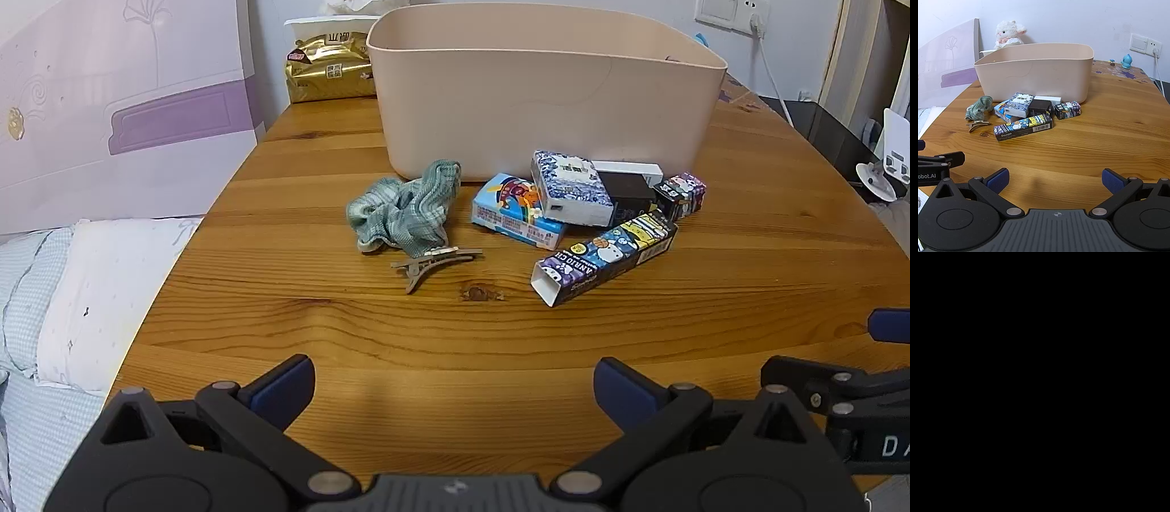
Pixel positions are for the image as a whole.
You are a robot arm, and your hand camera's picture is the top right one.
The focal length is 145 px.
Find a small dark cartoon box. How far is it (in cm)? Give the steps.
Position in the image: (1067, 110)
Endpoints: (1054, 113), (1080, 107)
Size in the image = √((1080 − 1054)² + (113 − 107)²) = 27 px
Physical size ≈ 5.7 cm
Distance from the camera = focal length × physical size ÷ size in the image = 145 × 5.7 ÷ 27 = 30.6 cm
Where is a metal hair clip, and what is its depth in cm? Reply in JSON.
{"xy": [978, 124], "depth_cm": 29.0}
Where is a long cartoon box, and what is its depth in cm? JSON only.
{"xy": [1023, 126], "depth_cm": 26.2}
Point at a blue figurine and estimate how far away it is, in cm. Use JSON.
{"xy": [1127, 61], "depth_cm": 54.0}
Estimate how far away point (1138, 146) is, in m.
0.25
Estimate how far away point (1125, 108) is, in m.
0.34
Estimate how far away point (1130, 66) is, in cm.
60.4
